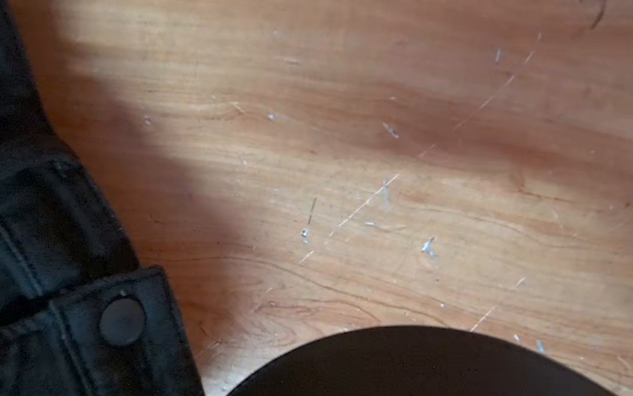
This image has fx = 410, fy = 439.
1. Report the depth value at point column 553, row 342.
a: 379 mm
b: 56 mm
c: 106 mm
d: 200 mm
d
2. What distance separates point column 566, row 58 from point column 145, row 127?
a: 113 mm
b: 267 mm
c: 173 mm
c
3. Need depth of point column 213, row 40 from the camera.
a: 190 mm
b: 372 mm
a
